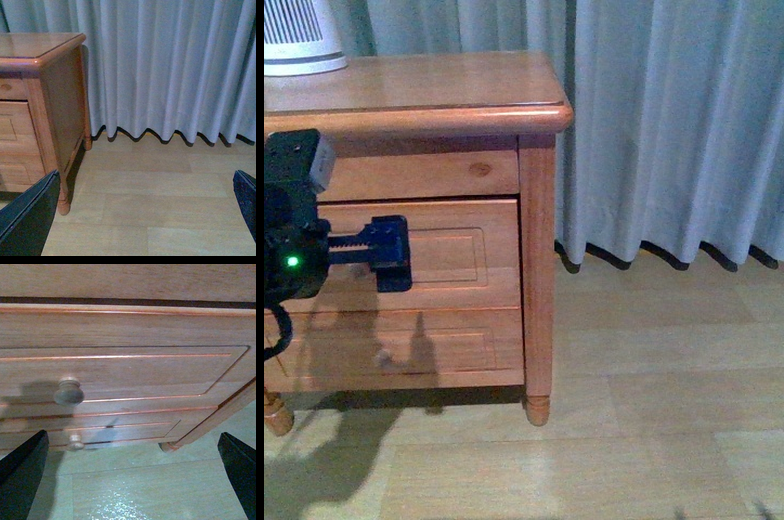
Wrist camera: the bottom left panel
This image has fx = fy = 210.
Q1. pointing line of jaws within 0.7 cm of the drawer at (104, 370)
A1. no

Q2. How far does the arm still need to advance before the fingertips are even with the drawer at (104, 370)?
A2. 68 mm in the pointing direction.

